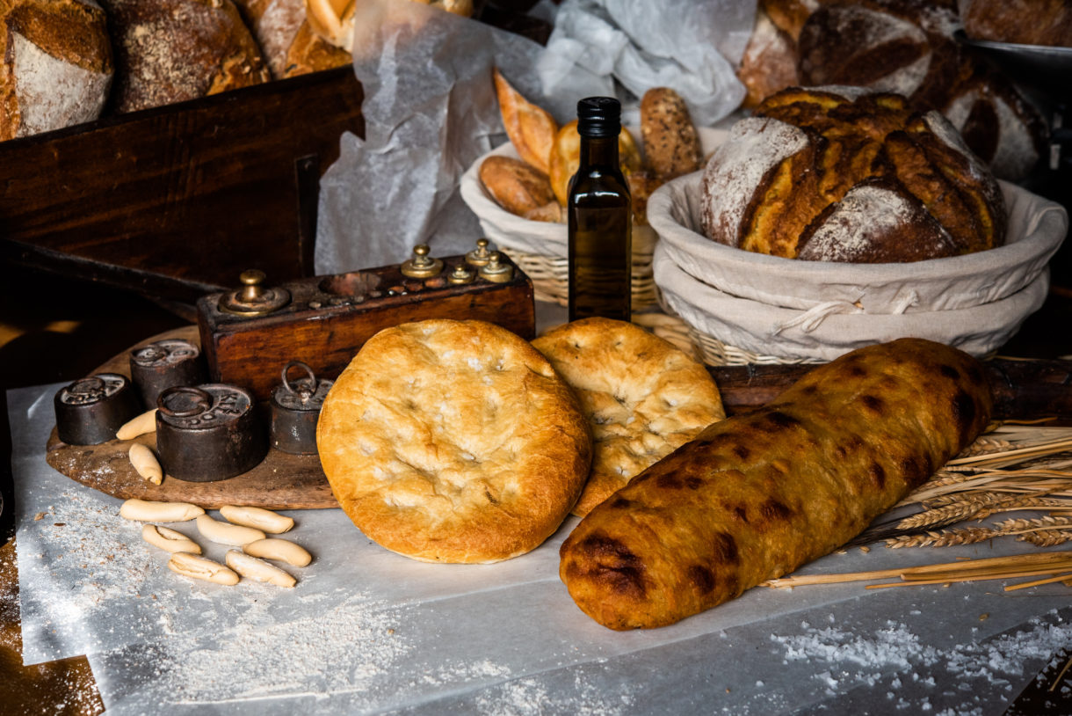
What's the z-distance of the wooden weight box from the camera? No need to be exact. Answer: 106 cm
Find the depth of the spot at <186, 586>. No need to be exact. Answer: 92 cm
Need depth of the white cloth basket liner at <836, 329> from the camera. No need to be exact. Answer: 104 cm
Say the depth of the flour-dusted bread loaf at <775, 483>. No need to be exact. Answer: 89 cm
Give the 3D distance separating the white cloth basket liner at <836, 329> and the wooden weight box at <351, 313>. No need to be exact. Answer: 37 cm
